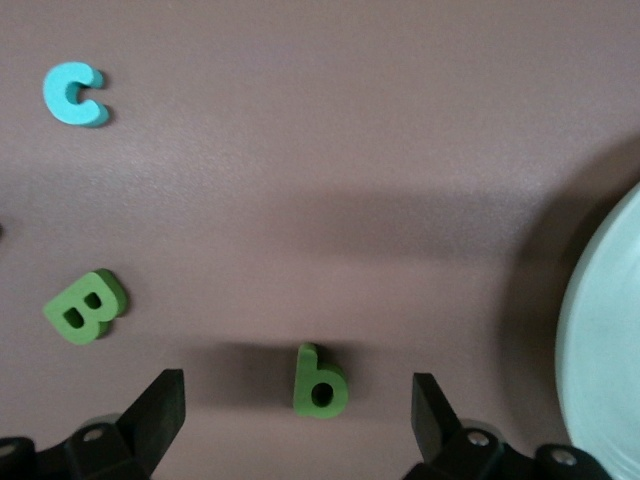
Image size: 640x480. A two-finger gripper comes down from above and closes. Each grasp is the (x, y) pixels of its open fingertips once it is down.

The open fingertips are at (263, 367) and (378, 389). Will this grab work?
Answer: Yes

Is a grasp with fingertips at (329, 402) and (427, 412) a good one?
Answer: No

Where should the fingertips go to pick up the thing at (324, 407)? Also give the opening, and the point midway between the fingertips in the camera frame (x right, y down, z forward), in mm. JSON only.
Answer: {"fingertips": [[271, 374], [370, 381]], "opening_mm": 46, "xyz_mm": [-1, 63, 180]}

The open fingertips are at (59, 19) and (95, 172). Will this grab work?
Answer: Yes

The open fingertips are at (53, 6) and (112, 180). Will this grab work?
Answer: Yes

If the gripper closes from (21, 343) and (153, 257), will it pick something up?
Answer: Yes

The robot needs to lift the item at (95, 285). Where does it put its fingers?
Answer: [[55, 266], [127, 346]]

